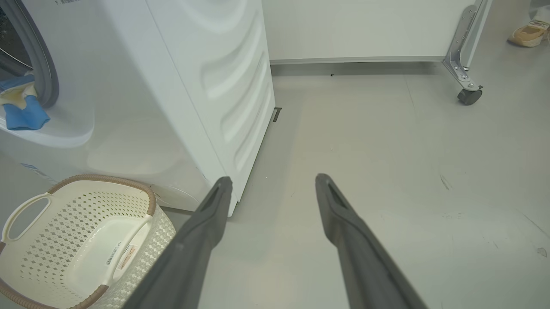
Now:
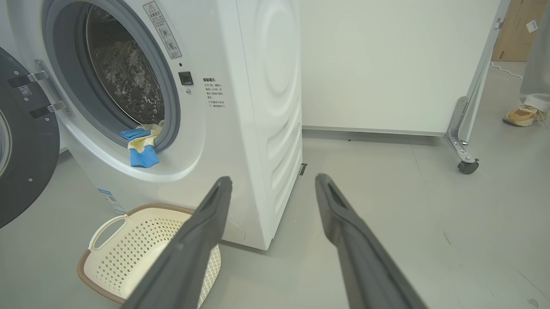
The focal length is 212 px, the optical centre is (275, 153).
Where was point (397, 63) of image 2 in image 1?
out of view
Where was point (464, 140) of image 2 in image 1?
[464, 66]
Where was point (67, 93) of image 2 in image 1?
out of view
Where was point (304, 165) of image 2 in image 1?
[278, 109]
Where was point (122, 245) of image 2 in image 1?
[53, 229]
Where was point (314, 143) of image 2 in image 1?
[289, 81]
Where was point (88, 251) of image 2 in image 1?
[3, 244]
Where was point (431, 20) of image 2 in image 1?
out of view
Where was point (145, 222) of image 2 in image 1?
[78, 198]
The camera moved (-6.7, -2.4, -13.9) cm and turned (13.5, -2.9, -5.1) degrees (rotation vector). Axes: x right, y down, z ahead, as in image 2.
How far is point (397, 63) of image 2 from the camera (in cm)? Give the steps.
Same point in image 1: out of view, so can't triangulate
Depth ≈ 83.6 cm
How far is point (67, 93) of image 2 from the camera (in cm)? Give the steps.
Same point in image 1: out of view, so can't triangulate
Depth ≈ 47.9 cm
